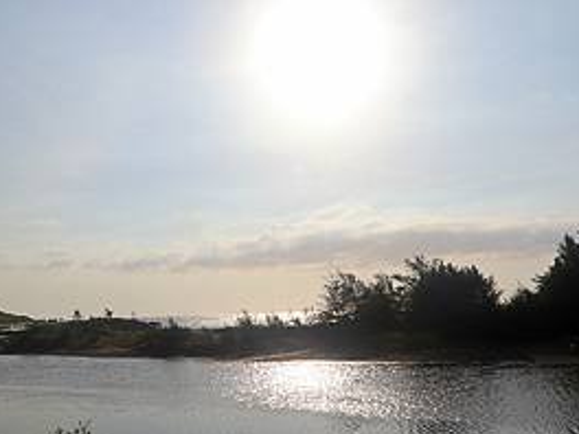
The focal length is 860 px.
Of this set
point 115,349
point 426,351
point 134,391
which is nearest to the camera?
point 134,391

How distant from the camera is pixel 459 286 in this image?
59087 mm

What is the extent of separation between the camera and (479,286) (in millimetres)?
58761

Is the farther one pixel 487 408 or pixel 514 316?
pixel 514 316

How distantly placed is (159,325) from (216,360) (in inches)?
921

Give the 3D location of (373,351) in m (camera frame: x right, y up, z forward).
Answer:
(5.51, -8.82, 55.74)

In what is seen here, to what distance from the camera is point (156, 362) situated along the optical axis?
56.4 metres

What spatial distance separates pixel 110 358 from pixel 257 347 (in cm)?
1070

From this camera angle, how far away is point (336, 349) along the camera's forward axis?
5839 cm

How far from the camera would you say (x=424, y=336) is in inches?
2257

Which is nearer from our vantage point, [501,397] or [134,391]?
[501,397]

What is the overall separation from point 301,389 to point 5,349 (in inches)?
1608

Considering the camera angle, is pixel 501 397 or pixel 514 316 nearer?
pixel 501 397

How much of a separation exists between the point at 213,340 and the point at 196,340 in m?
1.39

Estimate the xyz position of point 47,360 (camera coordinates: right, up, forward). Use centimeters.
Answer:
(-1716, -1021, 6087)

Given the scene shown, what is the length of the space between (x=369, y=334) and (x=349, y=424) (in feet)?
121

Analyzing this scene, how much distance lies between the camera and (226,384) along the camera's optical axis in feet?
133

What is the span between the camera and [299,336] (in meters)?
65.0

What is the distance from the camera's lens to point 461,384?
34709 millimetres

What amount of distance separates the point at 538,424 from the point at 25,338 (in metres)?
57.6

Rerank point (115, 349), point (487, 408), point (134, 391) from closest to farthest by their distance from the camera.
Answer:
point (487, 408), point (134, 391), point (115, 349)

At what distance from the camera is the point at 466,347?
5474 centimetres

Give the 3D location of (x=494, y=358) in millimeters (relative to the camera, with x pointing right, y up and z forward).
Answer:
(11282, -7801, 46969)
